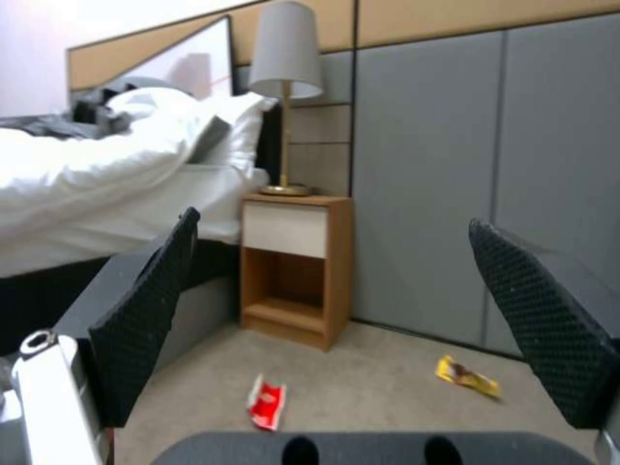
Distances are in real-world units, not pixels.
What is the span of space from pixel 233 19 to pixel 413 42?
879mm

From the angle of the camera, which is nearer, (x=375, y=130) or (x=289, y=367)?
(x=289, y=367)

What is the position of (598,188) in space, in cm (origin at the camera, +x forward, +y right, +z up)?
(101.0, 92.9, 10.5)

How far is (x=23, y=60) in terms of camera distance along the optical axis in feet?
8.383

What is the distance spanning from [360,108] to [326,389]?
84.9cm

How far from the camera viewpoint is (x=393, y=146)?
1282 millimetres

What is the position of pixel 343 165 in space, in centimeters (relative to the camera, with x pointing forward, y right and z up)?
(137.7, 14.4, 21.9)

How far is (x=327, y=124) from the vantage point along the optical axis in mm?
1390

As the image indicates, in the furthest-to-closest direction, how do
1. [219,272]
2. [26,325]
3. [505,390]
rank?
[219,272]
[505,390]
[26,325]

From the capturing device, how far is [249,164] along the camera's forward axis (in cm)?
130.4

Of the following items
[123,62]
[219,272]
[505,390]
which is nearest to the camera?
[505,390]

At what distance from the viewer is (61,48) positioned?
7.688 feet

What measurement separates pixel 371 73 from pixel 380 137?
19.9cm

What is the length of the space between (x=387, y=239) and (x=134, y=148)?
3.123 ft

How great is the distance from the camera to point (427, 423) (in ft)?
2.690

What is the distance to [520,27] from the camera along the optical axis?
1.063m

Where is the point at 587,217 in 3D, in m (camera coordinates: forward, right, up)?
(1.029, 0.910, 0.037)

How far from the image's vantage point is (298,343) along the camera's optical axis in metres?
1.195

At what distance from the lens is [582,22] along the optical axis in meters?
0.993

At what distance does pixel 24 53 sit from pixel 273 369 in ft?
9.926

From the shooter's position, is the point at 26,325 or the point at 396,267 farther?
the point at 396,267

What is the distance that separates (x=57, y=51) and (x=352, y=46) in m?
2.376

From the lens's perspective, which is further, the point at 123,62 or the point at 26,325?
the point at 123,62
